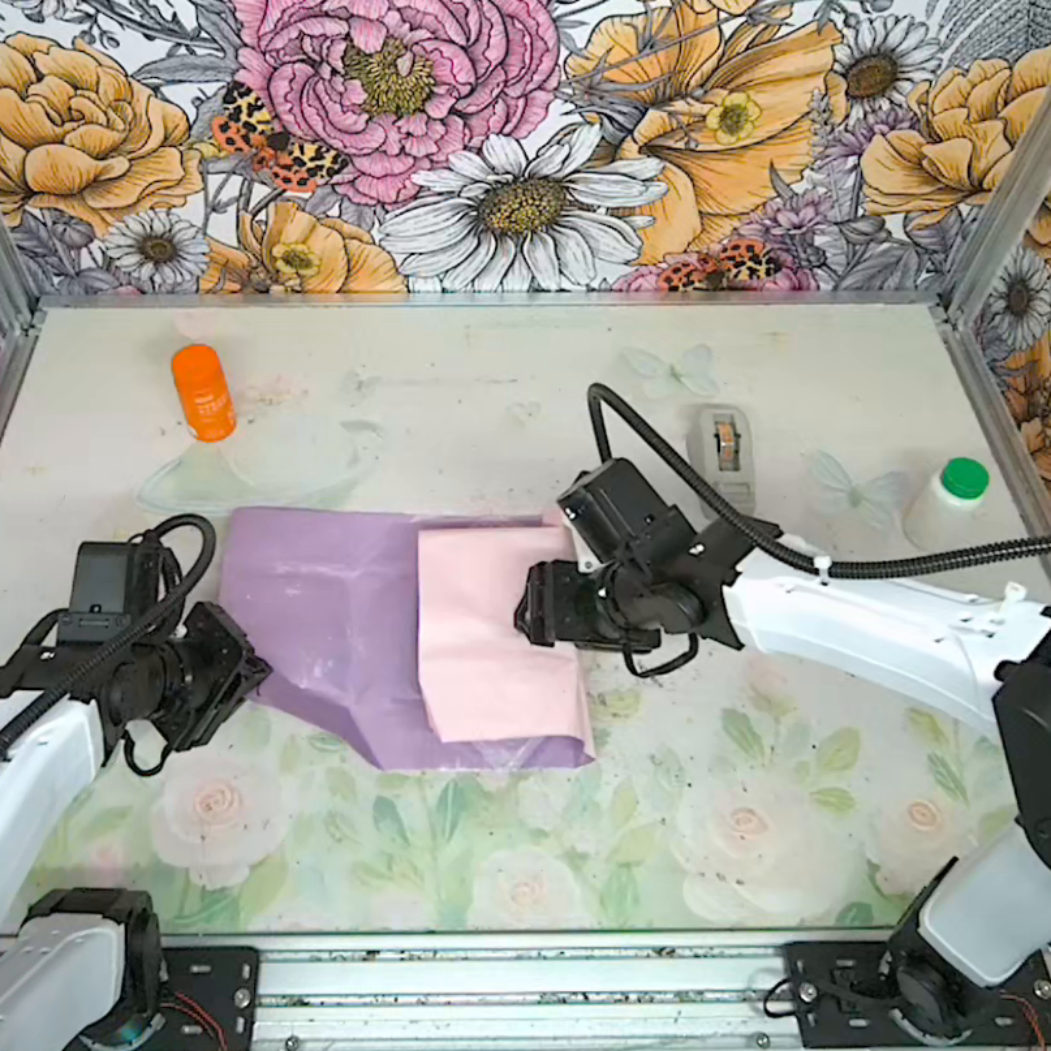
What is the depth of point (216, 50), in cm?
103.0
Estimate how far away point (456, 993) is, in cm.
76.6
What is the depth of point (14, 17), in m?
1.00
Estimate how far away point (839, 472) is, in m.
1.08
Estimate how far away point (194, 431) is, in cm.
109.9
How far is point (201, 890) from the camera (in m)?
0.81
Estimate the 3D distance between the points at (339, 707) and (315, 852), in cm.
12.4
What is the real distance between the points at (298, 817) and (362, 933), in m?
0.10
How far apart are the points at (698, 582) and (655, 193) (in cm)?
64.9
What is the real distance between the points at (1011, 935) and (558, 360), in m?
0.73
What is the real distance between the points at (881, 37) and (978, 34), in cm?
10.0
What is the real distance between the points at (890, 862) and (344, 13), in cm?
92.4
